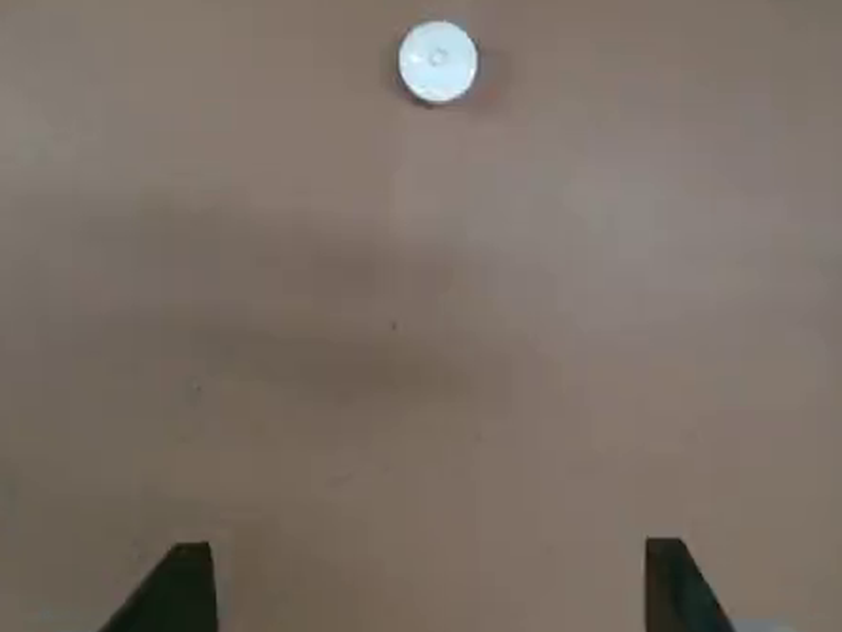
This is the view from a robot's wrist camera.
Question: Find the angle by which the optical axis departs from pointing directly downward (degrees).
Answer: 8

